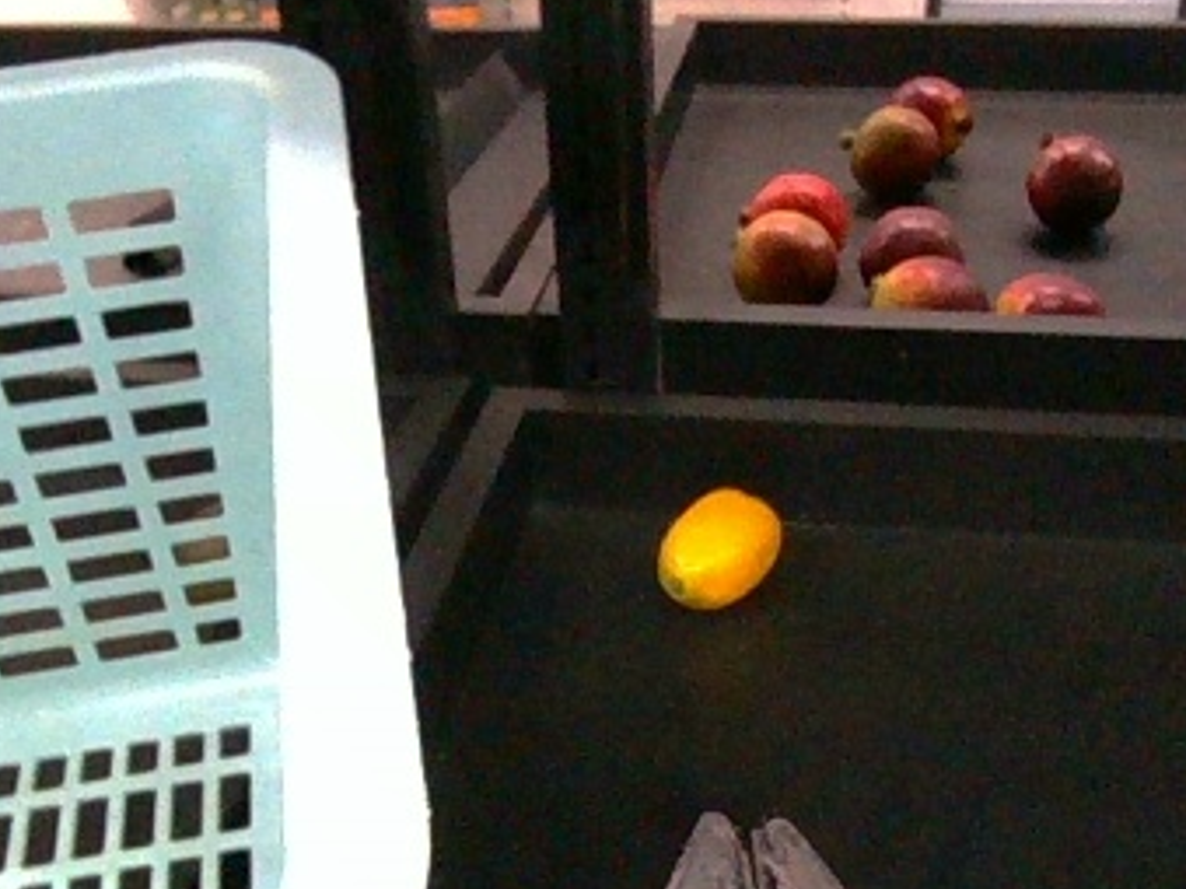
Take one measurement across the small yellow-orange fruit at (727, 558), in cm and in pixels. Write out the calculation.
True span ≈ 6.1 cm
Opposite edges: (681, 511), (755, 586)
Apparent span = sqrt((755 - 681)^2 + (586 - 511)^2) = 105 px
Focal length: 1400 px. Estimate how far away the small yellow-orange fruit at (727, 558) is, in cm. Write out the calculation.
Distance = focal length * true span / apparent span = 1400 * 6.1 / 105 = 81.3 cm
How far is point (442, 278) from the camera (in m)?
0.874
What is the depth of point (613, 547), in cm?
82.8
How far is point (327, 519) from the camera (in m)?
0.220
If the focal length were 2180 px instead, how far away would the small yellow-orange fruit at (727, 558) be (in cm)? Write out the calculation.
Distance = focal length * true span / apparent span = 2180 * 6.1 / 105 = 126.6 cm
